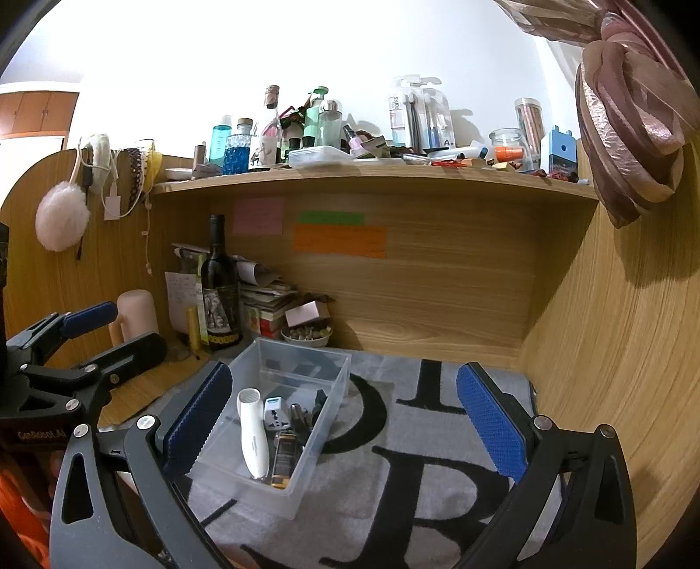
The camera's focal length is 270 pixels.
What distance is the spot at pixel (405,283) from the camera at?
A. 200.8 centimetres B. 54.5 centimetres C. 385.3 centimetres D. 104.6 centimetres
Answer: B
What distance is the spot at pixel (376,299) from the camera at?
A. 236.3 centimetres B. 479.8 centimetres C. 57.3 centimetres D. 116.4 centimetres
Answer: C
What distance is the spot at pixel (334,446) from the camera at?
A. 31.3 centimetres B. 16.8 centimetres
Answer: A
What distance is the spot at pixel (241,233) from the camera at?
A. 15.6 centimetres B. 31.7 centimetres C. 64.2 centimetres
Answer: C
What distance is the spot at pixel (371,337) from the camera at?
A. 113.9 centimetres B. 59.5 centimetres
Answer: B
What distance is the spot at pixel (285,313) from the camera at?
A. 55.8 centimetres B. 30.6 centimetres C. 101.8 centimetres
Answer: A
